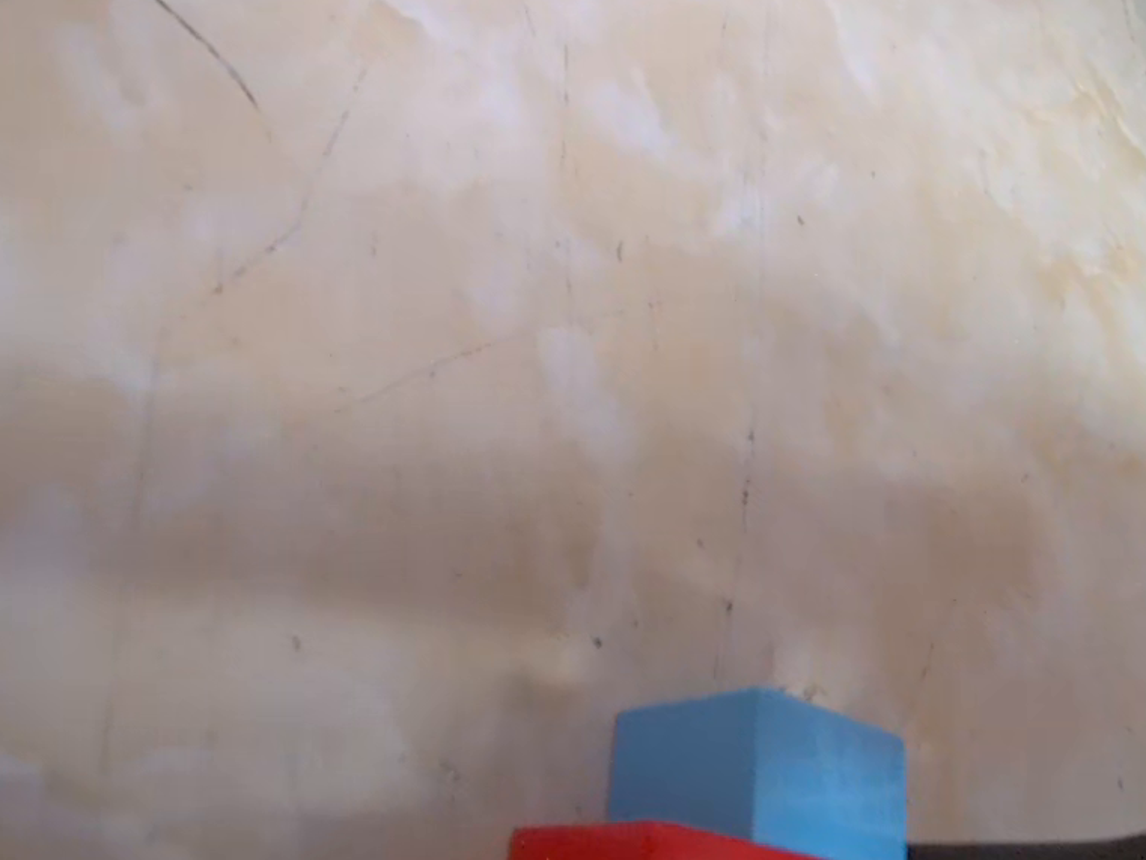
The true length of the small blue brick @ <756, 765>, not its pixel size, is 4.3 centimetres.
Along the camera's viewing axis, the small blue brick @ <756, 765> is 13.4 centimetres out.
